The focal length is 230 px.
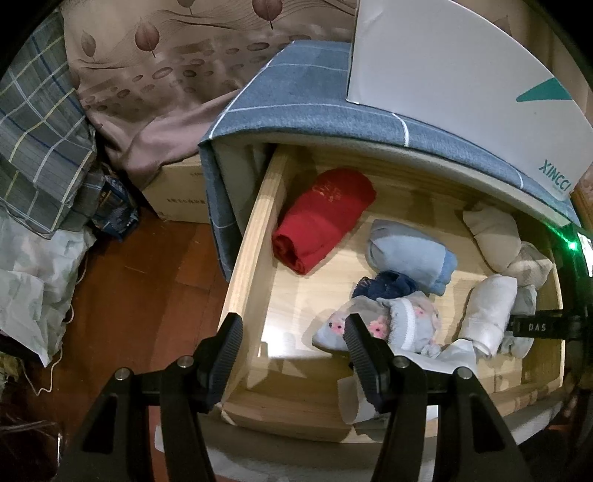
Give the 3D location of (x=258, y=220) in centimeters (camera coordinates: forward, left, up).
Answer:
(17.5, 2.7, 2.7)

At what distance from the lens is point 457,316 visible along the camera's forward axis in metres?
0.209

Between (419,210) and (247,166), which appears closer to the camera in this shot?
(247,166)

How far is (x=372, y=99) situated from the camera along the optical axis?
139mm

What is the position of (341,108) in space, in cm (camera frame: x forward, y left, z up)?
(13.0, -3.3, 10.0)

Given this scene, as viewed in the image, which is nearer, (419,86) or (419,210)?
(419,86)

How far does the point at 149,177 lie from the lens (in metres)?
0.457

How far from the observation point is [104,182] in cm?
45.1

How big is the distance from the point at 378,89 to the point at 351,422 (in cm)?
22.5

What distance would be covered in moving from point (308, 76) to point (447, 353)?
11.23 inches

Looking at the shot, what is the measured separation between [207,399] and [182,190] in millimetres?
551

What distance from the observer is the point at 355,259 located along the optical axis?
24.0 cm

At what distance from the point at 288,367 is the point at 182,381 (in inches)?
5.80

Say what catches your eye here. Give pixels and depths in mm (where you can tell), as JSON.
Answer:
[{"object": "white box", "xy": [462, 74]}, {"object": "wooden drawer", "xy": [255, 238], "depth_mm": 169}, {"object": "blue checked cloth", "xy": [297, 95], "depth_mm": 149}, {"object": "light blue roll", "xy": [408, 256], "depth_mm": 202}, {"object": "cardboard box", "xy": [178, 193], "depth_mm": 518}, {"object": "white roll", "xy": [489, 310]}]

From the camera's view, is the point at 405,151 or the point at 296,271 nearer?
the point at 405,151

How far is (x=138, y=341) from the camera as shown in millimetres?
483

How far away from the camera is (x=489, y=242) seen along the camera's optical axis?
214 millimetres

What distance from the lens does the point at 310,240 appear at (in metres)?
0.199
